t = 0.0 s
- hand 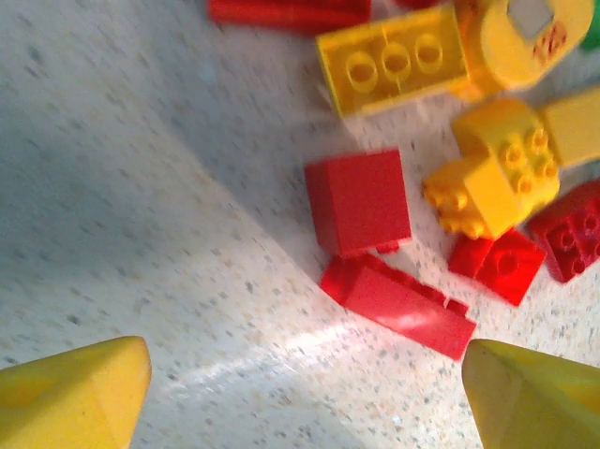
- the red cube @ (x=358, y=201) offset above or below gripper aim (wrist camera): 16 millimeters up.
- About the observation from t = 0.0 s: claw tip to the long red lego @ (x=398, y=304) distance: 73 millimeters.
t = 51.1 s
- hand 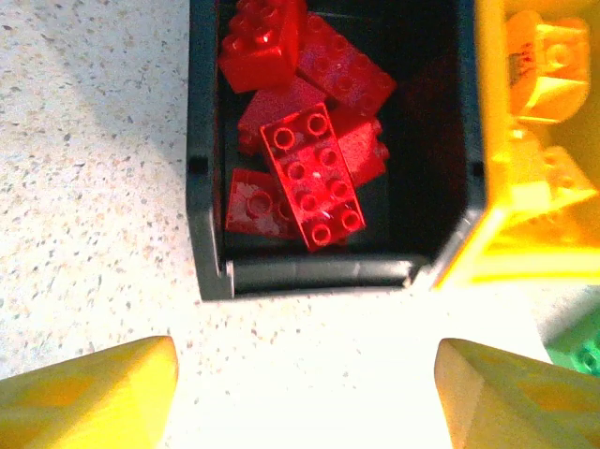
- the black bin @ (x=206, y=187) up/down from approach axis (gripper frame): 25 millimeters up.
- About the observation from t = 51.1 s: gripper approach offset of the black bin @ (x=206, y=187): 54 millimeters.
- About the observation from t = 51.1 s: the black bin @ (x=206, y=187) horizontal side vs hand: Left.
